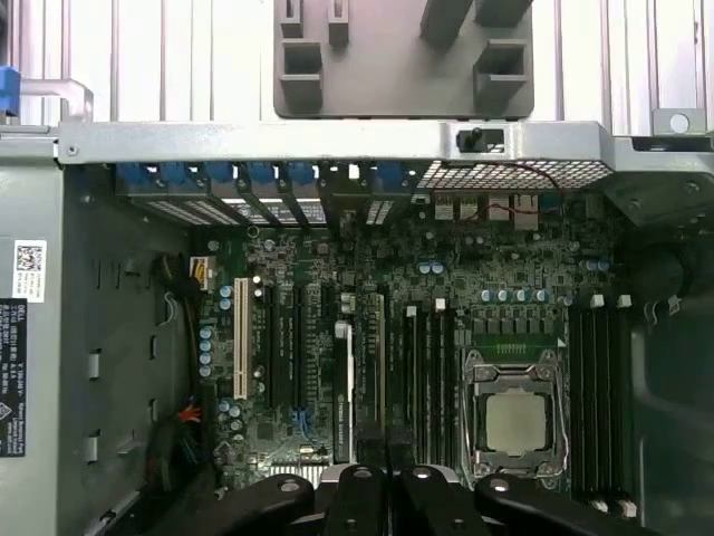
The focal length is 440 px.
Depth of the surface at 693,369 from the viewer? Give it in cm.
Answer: The surface at 693,369 sits about 27.2 cm away.
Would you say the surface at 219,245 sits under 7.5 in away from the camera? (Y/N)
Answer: N
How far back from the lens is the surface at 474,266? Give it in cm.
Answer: About 33.1 cm.
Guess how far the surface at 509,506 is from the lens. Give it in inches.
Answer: Depth: 4.0 in.
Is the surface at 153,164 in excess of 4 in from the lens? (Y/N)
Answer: Y
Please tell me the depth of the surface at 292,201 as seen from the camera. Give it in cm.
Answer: 24.2 cm.
